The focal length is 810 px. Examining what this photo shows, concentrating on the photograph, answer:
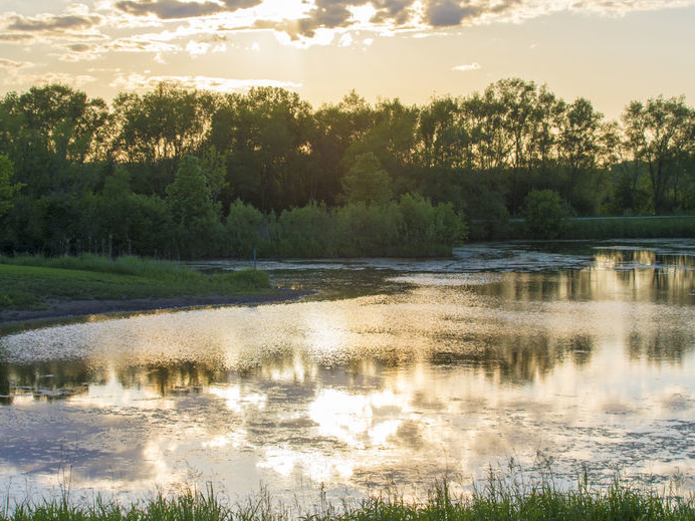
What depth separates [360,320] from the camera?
23715 mm

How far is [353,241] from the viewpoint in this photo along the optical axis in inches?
2146

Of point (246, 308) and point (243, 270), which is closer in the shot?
point (246, 308)

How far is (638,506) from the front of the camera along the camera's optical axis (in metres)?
6.93

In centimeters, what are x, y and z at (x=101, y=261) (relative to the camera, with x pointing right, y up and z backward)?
(-1039, -4, -3440)

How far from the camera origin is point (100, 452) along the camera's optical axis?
10575 millimetres

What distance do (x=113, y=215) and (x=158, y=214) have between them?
2.70 m

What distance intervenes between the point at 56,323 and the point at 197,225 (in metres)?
28.5

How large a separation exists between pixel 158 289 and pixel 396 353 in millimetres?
14567

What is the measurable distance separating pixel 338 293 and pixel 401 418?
63.2 feet

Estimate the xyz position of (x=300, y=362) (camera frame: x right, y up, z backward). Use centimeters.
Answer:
(-98, -215, -1705)

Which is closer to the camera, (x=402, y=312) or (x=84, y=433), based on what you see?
(x=84, y=433)

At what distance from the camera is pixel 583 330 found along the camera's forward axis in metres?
21.2

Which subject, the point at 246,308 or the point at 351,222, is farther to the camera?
the point at 351,222

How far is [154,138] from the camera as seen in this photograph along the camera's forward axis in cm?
7880

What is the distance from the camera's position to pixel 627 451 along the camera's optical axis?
10366mm

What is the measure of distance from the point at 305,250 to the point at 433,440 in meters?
42.3

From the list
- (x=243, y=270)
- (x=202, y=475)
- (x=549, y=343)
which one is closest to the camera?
(x=202, y=475)

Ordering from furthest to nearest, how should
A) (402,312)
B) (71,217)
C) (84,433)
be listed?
(71,217) → (402,312) → (84,433)

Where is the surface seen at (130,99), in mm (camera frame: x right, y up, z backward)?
(-21512, 15931, -80018)

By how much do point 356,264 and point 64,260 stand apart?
1797cm

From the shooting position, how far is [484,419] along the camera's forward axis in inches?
477

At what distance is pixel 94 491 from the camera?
900 cm
